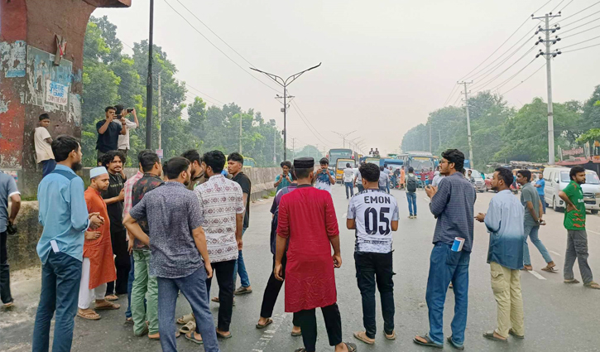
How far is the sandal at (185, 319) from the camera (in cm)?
441.0
